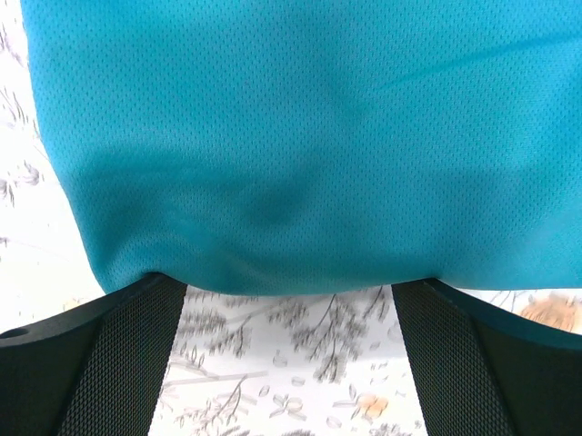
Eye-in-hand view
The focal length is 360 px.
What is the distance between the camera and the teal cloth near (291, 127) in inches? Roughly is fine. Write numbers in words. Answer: four inches
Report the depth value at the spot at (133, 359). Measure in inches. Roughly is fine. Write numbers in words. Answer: four inches
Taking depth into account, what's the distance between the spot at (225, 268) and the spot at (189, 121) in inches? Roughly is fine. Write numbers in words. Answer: two inches
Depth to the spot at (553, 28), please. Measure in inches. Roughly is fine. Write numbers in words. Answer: four inches
